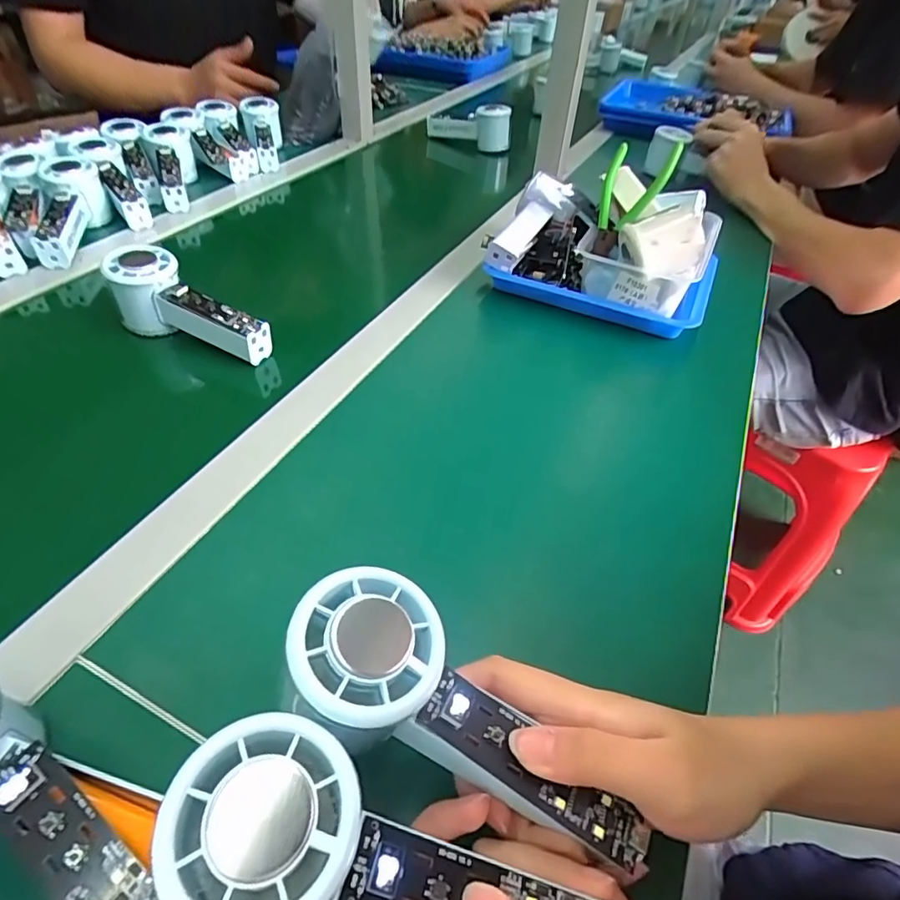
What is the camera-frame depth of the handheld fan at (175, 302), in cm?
44.2
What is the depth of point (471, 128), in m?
0.85
